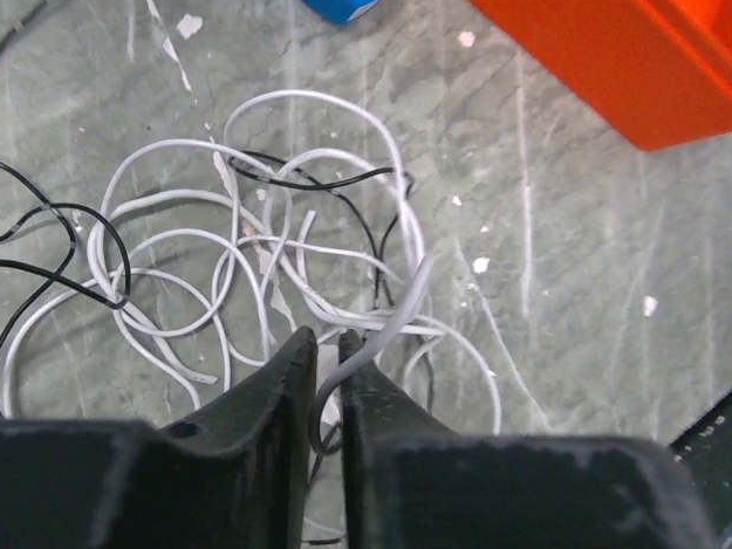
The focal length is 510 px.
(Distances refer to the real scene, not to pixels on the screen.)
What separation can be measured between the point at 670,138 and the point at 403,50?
13.5 cm

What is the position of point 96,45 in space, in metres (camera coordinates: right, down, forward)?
(-0.084, -0.072, 0.154)

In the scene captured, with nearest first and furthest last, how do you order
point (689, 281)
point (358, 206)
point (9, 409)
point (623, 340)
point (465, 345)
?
point (9, 409) < point (358, 206) < point (465, 345) < point (623, 340) < point (689, 281)

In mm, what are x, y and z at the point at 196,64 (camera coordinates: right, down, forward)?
(-57, -70, 167)

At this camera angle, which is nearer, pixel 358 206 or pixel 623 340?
pixel 358 206

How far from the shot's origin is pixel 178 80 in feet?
0.539

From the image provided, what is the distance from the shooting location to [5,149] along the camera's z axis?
5.66 inches

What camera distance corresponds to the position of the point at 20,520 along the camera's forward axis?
30 millimetres

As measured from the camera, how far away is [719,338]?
0.929 ft

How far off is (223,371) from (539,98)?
179 millimetres

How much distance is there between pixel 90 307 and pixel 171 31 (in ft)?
0.306

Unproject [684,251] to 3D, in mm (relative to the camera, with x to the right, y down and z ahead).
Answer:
(168, -12, 271)

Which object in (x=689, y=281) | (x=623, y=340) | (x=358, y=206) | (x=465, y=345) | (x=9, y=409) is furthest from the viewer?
(x=689, y=281)

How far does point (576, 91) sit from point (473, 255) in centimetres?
9.5

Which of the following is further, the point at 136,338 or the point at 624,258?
the point at 624,258

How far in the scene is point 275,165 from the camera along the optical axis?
17.8 centimetres

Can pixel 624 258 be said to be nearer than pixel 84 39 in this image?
No

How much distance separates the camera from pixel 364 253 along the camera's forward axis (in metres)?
0.193

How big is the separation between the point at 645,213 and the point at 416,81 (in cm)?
14.1

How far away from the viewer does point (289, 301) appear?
18.0cm

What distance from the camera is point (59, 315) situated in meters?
0.149

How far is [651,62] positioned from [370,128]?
4.53 inches

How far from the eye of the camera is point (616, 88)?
22.4 centimetres
